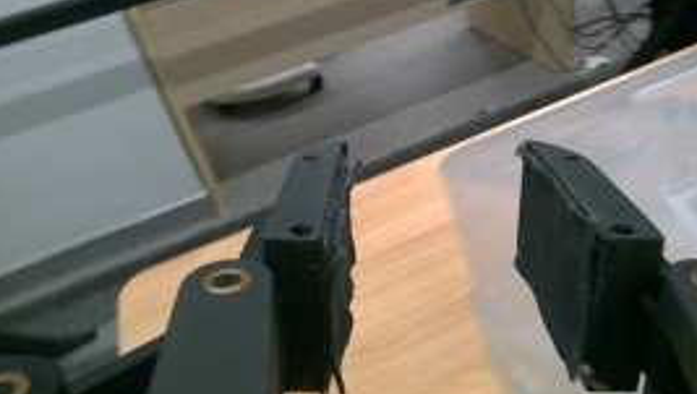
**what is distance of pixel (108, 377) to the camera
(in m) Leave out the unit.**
0.069

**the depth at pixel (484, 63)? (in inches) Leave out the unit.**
76.3

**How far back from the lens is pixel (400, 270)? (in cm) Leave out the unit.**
45.8

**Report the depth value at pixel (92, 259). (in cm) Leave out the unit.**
152.5

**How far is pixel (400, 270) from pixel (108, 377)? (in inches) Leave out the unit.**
15.7

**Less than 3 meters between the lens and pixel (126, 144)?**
Yes.

